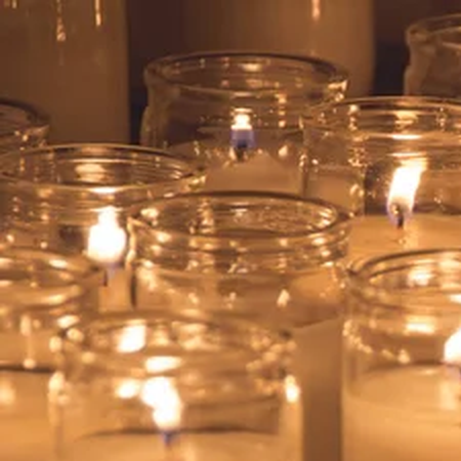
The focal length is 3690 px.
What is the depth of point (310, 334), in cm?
94.4
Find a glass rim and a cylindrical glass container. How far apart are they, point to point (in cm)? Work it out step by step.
Glass rim: at (238, 58), depth: about 110.2 cm
Cylindrical glass container: at (238, 115), depth: about 106.5 cm
Difference in the image plane: about 2.0 cm
Depth difference = 110.2 - 106.5 = 3.7 cm
Distance = sqrt(difference in the image plane^2 + depth difference^2) = sqrt(2.0^2 + 3.7^2) = 4.2 cm
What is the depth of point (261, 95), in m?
1.066
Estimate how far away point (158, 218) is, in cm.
95.1
